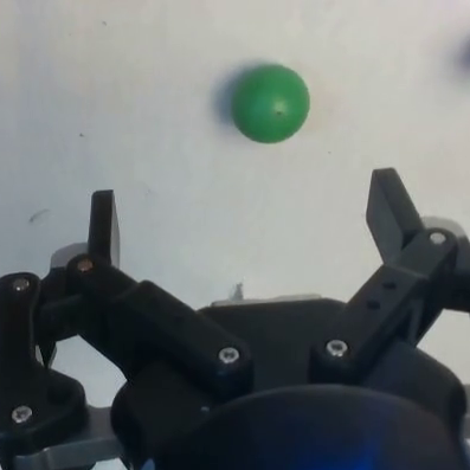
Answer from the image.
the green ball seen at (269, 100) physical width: 4 centimetres
